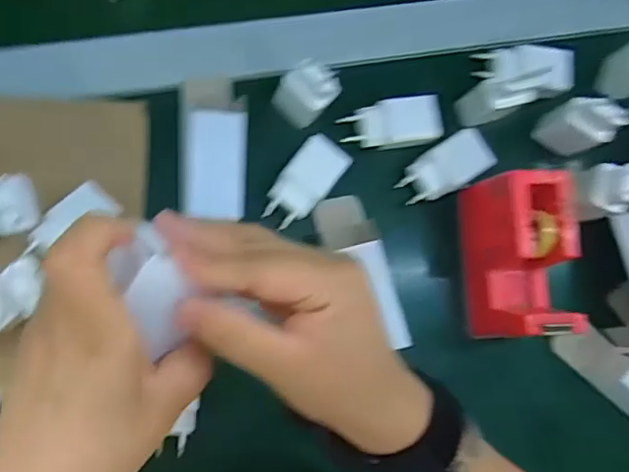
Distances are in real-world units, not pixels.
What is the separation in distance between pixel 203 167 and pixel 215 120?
0.040m

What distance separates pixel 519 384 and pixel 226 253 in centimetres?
38.9

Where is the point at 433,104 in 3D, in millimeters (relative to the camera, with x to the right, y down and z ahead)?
(97, -113, 513)

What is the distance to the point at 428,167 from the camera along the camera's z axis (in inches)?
20.26

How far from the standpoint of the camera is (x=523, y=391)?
1.750ft

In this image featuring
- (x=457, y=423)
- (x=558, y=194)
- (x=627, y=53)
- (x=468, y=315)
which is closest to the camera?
(x=457, y=423)

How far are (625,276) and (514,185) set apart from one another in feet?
0.482

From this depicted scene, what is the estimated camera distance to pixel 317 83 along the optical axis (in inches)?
17.65

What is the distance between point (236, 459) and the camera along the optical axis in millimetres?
446

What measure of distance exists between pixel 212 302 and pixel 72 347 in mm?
58

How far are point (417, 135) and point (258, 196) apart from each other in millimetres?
148

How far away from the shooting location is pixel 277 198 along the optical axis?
0.476 metres

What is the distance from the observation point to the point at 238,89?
1.619 ft

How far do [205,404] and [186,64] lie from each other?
0.294 meters

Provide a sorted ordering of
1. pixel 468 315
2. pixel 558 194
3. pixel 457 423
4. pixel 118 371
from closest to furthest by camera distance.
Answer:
pixel 118 371 → pixel 457 423 → pixel 558 194 → pixel 468 315

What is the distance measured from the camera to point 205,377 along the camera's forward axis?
0.243m

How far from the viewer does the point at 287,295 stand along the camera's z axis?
227 millimetres

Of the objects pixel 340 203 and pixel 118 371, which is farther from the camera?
pixel 340 203

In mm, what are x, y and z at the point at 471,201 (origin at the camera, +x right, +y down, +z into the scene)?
(130, -28, 516)

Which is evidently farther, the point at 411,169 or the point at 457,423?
the point at 411,169

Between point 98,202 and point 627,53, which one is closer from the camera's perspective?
point 98,202

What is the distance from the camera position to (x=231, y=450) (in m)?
0.447

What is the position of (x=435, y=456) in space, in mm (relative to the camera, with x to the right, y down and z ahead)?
(50, 95, 251)
